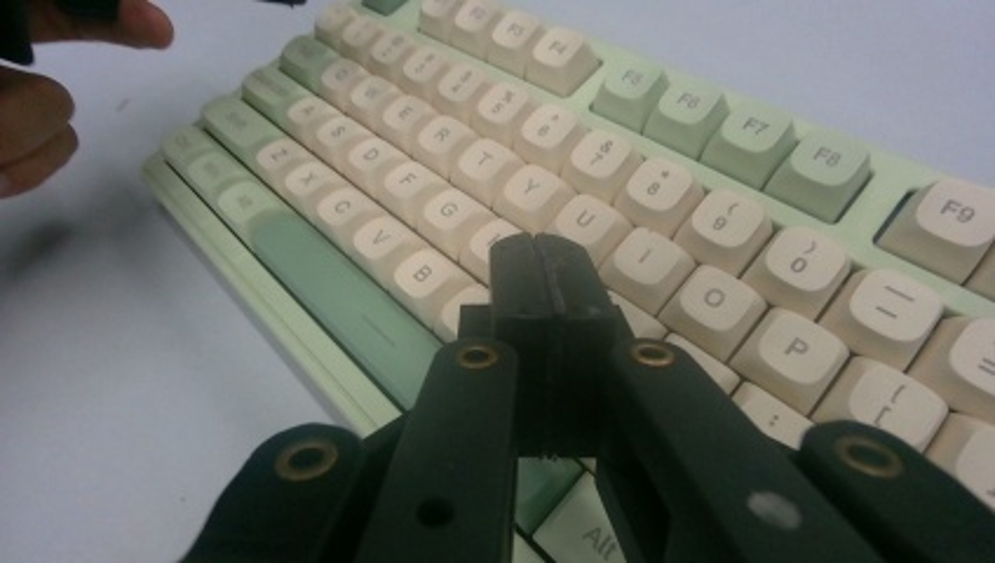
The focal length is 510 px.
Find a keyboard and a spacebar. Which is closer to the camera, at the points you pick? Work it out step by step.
Keyboard: at (444, 125), depth: about 16.1 cm
Spacebar: at (378, 334), depth: about 12.9 cm
Depths: 12.9 < 16.1
Answer: spacebar
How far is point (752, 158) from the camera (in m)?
0.129
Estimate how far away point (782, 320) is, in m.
0.109
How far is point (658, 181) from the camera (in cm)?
13.0
